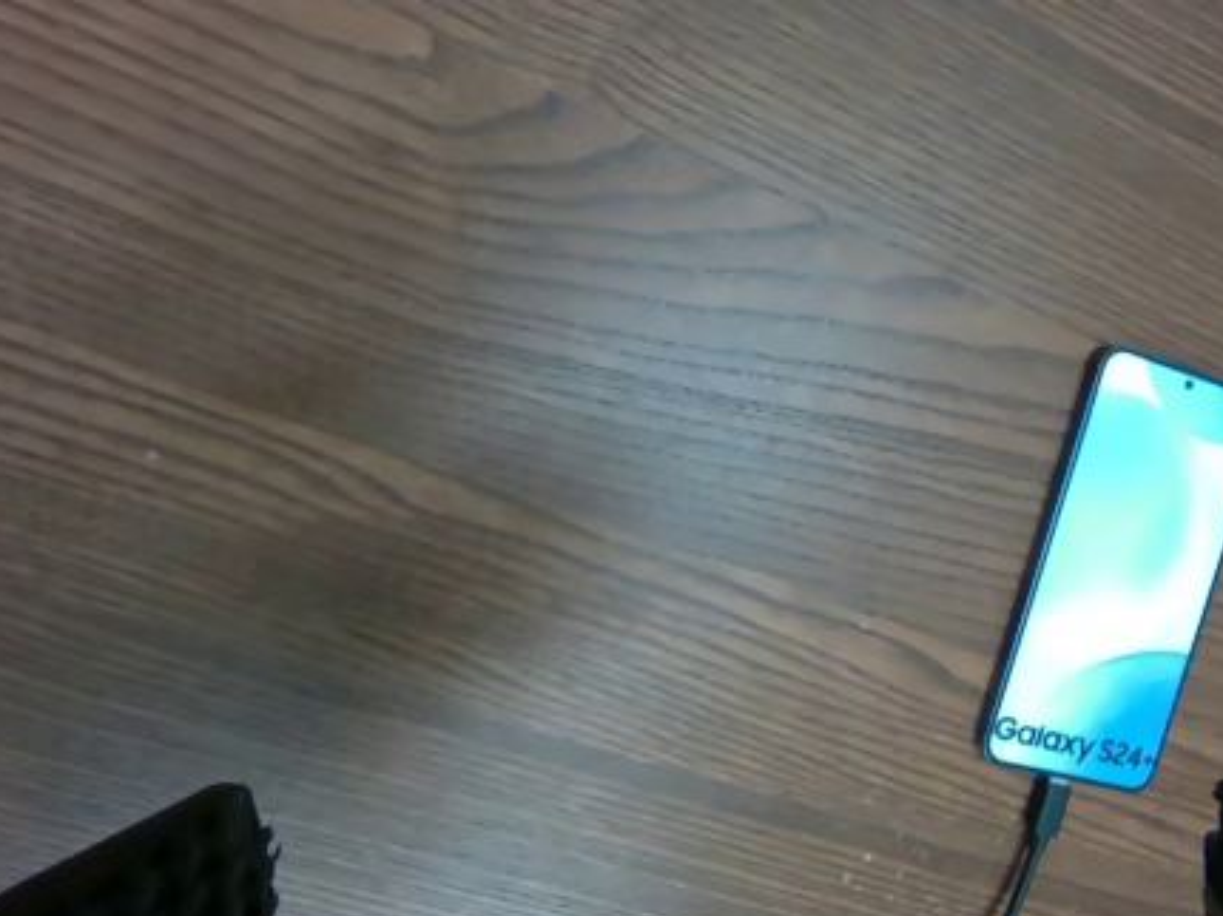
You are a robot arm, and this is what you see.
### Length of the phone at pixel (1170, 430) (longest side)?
I'd guess 15.5 centimeters.

